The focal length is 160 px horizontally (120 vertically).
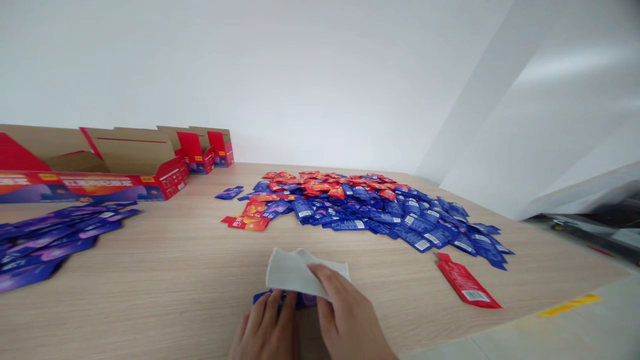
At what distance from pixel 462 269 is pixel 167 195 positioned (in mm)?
923

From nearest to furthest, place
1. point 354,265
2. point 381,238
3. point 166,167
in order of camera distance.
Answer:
point 354,265, point 381,238, point 166,167

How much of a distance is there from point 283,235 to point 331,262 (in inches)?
6.00

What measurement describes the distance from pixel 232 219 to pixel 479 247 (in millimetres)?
740

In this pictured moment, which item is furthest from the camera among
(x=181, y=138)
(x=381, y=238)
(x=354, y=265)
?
(x=181, y=138)

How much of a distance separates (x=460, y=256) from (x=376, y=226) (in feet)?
0.741

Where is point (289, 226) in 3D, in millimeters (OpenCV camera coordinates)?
(-87, 186, 479)

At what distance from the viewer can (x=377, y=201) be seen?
2.015 ft

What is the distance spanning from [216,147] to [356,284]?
987 mm

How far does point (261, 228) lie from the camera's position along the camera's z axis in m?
0.446

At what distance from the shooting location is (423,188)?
105.6cm

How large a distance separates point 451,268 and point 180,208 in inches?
31.41

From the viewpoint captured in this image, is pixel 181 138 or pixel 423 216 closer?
pixel 423 216

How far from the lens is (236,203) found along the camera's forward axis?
1.871 ft

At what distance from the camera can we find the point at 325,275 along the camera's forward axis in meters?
0.238

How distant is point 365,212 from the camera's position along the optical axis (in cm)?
54.3

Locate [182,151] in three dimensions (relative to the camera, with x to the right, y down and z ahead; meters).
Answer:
(-0.633, -0.179, 0.729)

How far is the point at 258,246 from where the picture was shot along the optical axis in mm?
383

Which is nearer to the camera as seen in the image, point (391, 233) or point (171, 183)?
point (391, 233)

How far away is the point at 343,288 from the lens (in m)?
0.225

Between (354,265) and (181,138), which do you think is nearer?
(354,265)

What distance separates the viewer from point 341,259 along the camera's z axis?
0.369 meters

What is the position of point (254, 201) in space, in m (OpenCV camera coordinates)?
(-0.232, 0.100, 0.573)
